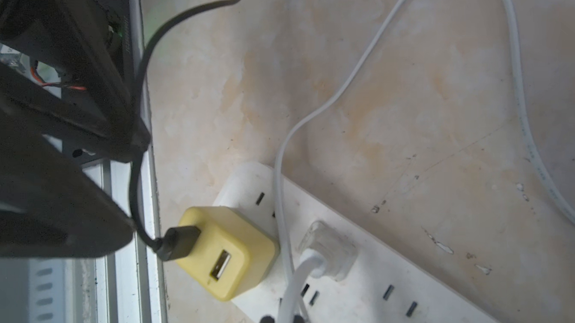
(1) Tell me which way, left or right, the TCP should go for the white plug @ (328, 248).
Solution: right
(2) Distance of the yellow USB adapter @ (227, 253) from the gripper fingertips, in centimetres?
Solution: 4.5
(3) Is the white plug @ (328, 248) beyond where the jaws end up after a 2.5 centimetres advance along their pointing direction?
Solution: Yep
